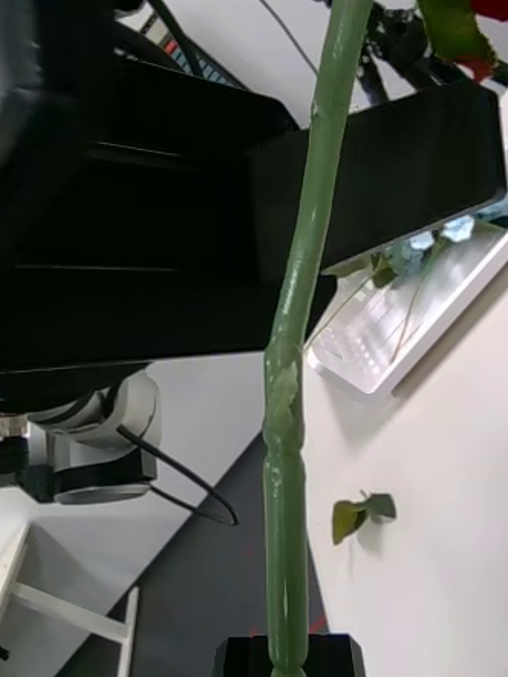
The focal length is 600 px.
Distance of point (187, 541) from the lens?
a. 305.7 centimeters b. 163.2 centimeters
a. 305.7 centimeters
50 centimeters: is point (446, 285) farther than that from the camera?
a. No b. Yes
b. Yes
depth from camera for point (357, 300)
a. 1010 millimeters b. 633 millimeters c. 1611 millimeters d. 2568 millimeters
a. 1010 millimeters
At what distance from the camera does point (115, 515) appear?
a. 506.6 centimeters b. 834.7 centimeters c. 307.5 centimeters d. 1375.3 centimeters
c. 307.5 centimeters
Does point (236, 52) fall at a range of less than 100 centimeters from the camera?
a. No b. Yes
a. No
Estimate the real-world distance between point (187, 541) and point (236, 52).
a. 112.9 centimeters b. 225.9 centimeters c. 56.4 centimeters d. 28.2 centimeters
b. 225.9 centimeters
